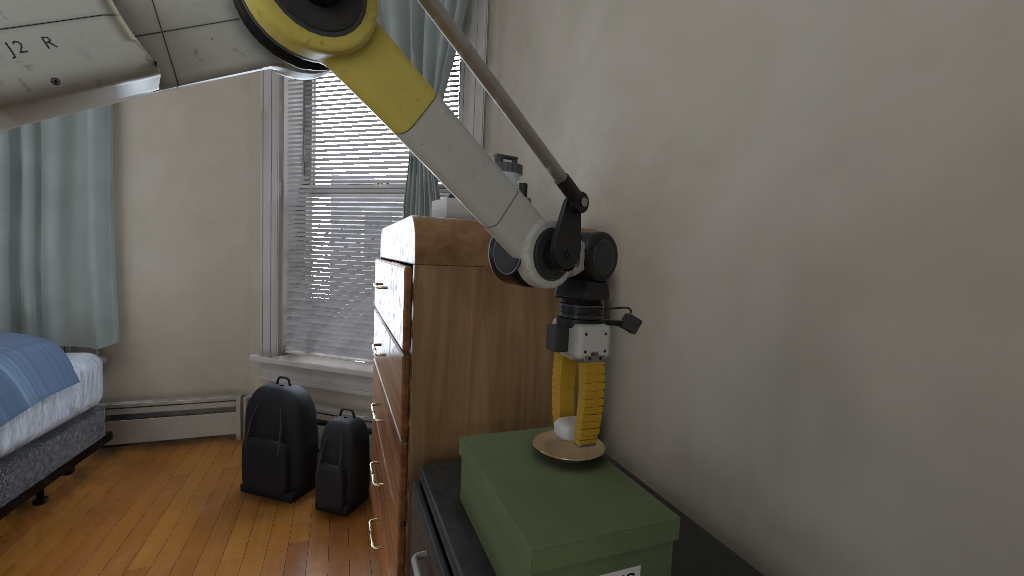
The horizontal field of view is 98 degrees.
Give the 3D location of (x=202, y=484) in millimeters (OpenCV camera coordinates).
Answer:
(-1298, 824, 1863)

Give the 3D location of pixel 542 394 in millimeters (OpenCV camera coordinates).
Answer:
(71, 247, 1030)

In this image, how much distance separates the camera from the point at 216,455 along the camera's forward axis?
212.2cm

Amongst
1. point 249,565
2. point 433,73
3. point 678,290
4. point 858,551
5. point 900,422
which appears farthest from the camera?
point 433,73

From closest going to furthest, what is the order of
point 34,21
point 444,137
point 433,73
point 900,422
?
1. point 34,21
2. point 444,137
3. point 900,422
4. point 433,73

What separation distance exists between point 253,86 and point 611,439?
237.4cm

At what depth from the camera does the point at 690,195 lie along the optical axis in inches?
33.10

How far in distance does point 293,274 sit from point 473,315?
1.725 metres

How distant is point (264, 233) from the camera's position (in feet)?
7.357

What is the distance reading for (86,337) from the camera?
2033 millimetres

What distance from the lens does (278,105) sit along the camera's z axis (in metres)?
2.173

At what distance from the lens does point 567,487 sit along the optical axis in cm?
63.1

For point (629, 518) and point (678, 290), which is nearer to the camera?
point (629, 518)

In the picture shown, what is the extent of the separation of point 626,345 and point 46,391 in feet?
6.429

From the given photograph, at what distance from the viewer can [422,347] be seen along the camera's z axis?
3.017 ft

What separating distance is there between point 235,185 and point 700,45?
7.434 feet

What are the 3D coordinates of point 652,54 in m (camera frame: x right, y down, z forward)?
(0.300, -0.499, 0.949)

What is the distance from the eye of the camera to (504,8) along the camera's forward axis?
1822 millimetres

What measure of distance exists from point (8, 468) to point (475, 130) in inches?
76.99

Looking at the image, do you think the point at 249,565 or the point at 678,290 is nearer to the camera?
the point at 678,290

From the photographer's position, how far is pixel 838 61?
1.947 ft

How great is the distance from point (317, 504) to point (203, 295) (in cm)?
126.4

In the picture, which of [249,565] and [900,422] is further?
[249,565]
